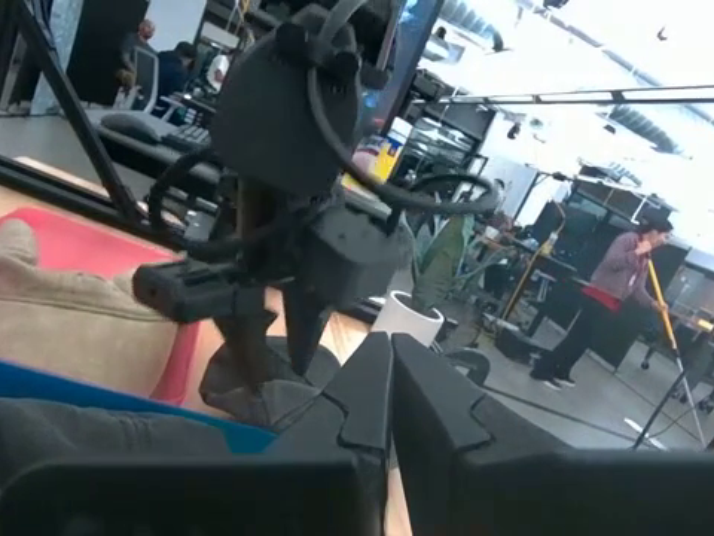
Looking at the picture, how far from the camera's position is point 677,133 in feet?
14.34

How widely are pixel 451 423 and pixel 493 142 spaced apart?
5.28 metres

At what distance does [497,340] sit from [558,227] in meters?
1.28

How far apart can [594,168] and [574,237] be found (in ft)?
2.33

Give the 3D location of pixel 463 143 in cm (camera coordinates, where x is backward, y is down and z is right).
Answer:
(-504.6, -129.5, 110.5)

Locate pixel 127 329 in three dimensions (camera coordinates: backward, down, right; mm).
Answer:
(-357, 46, -173)

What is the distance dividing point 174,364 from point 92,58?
184.36 inches

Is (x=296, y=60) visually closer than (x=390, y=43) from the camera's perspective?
Yes

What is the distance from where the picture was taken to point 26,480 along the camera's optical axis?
0.111 ft

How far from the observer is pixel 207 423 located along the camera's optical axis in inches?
11.43

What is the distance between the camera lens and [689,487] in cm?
3.5

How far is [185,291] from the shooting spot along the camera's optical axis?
0.820ft

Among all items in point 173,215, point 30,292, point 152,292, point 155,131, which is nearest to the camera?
point 152,292

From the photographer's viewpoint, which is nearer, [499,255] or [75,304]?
[75,304]

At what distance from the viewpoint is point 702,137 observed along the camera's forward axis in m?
4.31

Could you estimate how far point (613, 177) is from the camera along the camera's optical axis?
462.7cm

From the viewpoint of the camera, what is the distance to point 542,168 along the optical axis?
4855 mm

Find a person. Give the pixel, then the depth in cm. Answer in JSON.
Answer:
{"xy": [615, 283], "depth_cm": 417.2}
